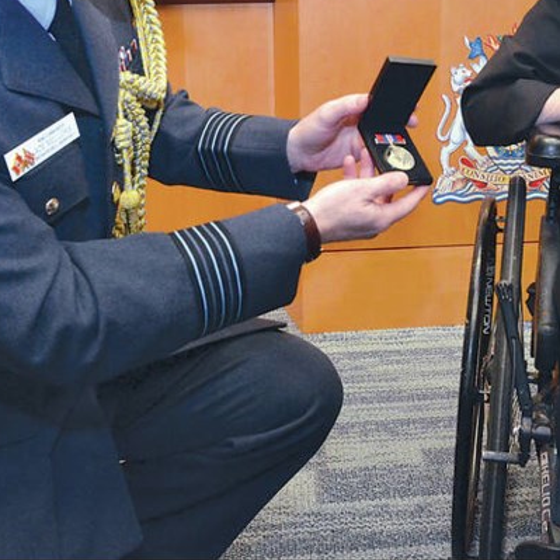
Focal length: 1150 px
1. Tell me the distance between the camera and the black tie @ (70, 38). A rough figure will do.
The depth of the black tie @ (70, 38) is 110 centimeters.
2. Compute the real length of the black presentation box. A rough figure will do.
The estimate for the length of the black presentation box is 11 centimeters.
